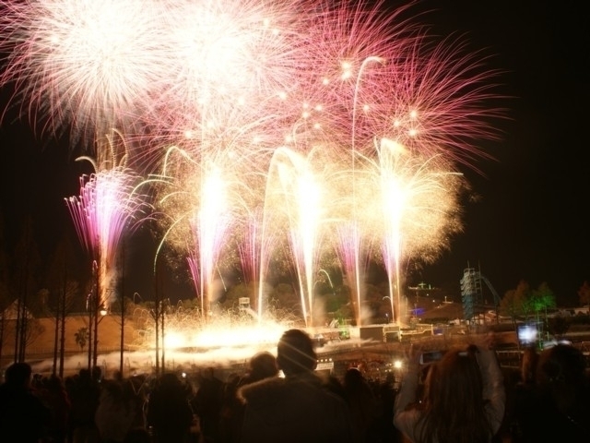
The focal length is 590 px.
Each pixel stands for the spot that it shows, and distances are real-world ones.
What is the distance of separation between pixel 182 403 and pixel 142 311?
65.1 metres

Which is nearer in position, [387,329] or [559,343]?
[559,343]

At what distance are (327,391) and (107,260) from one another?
1278 inches

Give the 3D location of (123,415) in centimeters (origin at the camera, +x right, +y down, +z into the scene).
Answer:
(-184, 209, 638)

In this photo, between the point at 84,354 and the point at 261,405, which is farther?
the point at 84,354

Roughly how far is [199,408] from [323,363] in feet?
73.0

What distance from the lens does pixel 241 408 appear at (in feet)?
17.6

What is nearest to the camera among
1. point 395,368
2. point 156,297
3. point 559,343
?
point 559,343

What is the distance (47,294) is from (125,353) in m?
26.4

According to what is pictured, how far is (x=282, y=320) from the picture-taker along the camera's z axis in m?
60.8

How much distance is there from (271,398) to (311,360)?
0.46 m

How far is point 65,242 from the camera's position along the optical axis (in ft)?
246

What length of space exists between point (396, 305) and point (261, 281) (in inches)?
496

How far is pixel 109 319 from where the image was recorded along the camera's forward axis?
193 ft

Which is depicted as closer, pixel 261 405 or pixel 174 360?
pixel 261 405

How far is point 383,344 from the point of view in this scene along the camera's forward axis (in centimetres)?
3922

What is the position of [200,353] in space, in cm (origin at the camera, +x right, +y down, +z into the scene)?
(-655, 910, 4106)

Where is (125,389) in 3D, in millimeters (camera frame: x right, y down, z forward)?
(-1896, 1875, 6641)

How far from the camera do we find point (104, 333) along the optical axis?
57219 mm

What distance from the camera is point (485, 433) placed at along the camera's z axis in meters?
3.51

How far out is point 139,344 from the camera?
5316cm

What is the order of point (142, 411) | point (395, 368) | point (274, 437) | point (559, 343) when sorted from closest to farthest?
point (274, 437) < point (559, 343) < point (142, 411) < point (395, 368)

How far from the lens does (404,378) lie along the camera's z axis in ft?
12.9
